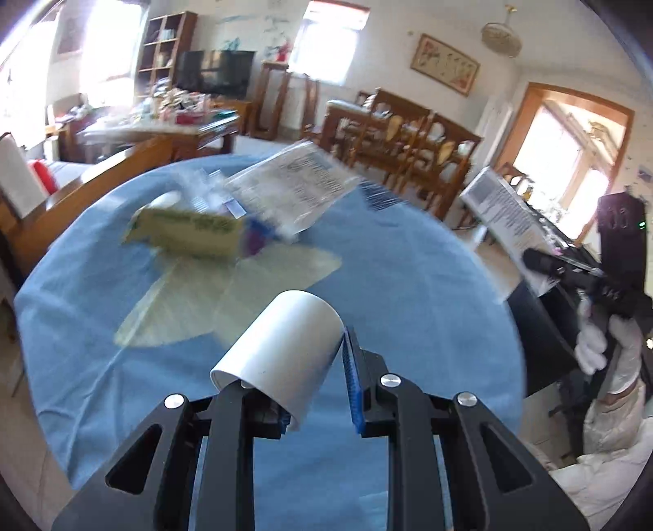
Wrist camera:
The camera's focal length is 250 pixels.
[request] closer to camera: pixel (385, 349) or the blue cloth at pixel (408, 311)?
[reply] Pixel (385, 349).
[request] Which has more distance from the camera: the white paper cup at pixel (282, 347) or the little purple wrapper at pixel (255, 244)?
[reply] The little purple wrapper.
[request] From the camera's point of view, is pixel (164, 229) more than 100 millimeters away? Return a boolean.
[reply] True
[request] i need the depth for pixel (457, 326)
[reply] Around 233 millimeters.
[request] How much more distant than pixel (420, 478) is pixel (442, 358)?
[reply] Around 158 millimeters.
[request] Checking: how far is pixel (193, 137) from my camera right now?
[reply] Around 1483 millimeters.
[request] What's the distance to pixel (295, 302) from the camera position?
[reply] Around 102 millimeters.
